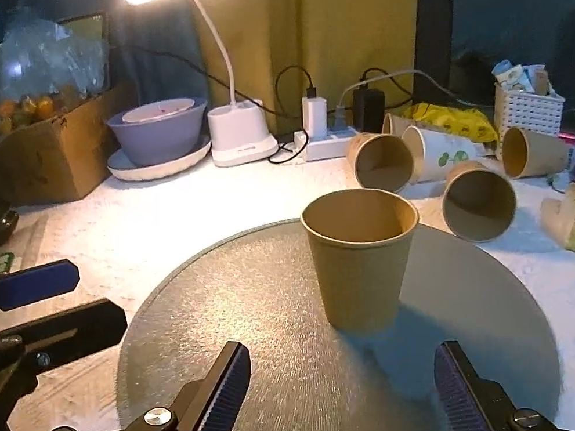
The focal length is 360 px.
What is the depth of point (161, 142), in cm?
45.2
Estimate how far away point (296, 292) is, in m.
0.275
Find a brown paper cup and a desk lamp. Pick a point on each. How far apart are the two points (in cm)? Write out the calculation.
Brown paper cup: at (376, 246), depth ≈ 18.8 cm
Desk lamp: at (241, 138), depth ≈ 52.9 cm
Difference in the image plane ≈ 24.9 cm
Depth difference = 52.9 − 18.8 = 34.1 cm
Total distance = √(difference in the image plane² + depth difference²) = √(24.9² + 34.1²) = 42.2 cm
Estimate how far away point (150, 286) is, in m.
0.282
